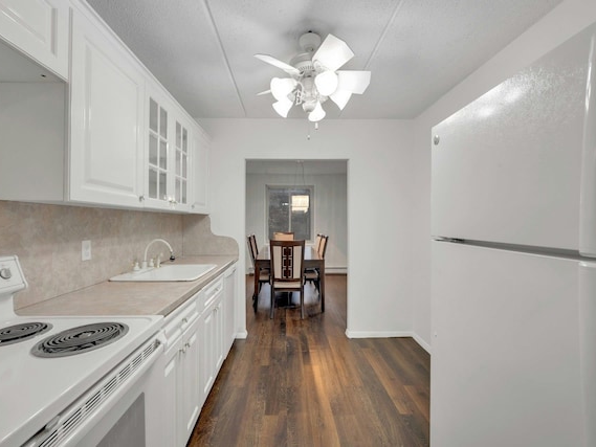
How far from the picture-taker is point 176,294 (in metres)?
1.35

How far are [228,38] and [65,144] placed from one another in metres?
1.20

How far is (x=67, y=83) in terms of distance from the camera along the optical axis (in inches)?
40.2

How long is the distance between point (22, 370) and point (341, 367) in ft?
7.29

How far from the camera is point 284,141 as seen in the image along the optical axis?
3071 millimetres

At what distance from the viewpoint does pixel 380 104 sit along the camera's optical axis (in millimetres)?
2729

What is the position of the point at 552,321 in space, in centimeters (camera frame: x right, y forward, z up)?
(54, 62, -21)

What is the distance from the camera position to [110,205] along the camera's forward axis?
1347 mm

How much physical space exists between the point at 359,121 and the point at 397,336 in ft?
7.80

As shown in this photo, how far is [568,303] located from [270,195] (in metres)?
6.54

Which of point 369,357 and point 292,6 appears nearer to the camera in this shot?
point 292,6

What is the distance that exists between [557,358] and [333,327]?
293 centimetres

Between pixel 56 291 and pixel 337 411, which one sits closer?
pixel 56 291

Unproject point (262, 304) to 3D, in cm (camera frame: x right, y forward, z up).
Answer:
(-56, 433, -124)

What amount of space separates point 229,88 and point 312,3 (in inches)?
44.3

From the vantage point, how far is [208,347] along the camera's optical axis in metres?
1.87

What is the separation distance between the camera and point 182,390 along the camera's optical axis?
138 cm

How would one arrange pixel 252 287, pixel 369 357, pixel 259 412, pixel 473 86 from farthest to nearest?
pixel 252 287
pixel 369 357
pixel 473 86
pixel 259 412

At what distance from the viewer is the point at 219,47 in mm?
1830

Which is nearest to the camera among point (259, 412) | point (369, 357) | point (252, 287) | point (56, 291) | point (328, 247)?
point (56, 291)

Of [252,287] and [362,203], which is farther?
[252,287]

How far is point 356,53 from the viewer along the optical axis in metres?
1.93

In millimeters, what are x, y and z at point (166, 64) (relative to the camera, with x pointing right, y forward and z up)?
(-969, 2027, 1161)
